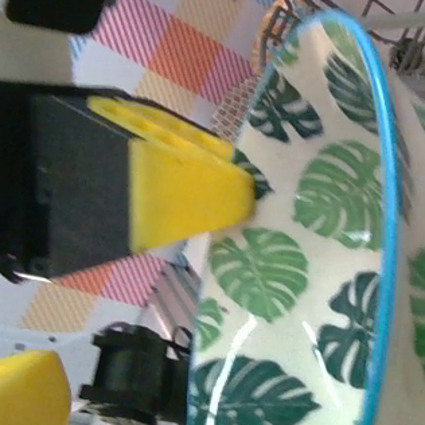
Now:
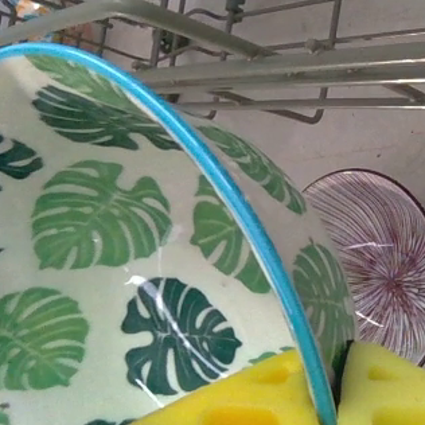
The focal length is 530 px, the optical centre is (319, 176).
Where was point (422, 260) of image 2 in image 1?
out of view
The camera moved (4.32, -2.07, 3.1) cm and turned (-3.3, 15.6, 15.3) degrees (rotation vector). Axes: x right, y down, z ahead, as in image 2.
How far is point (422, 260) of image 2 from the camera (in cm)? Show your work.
Match in image 1: out of view, so can't triangulate
Depth ~ 28.6 cm
